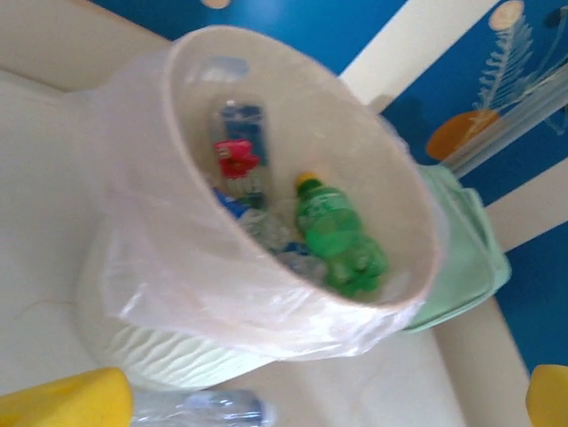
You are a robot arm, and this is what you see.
Question: Quick check: is the green bottle less than 8.1 cm wide?
Answer: Yes

Question: Answer down or up: on screen, which way is the bin @ 301,85 from the green bottle?
Answer: Up

